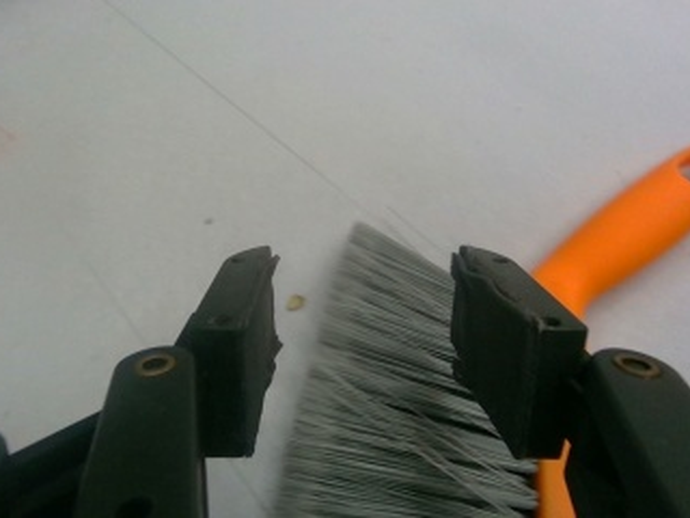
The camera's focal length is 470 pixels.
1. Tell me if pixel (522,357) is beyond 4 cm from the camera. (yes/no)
Yes.
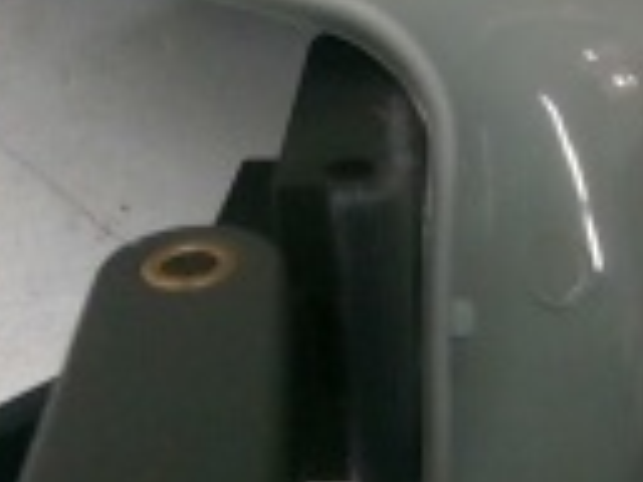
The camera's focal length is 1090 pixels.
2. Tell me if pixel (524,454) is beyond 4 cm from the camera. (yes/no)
Yes.
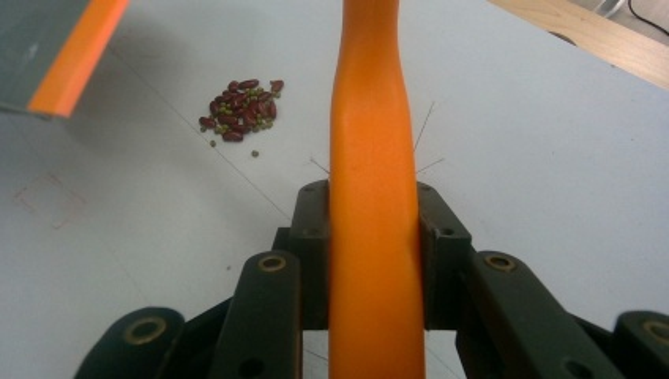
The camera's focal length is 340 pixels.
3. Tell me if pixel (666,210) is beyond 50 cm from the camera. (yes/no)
No.
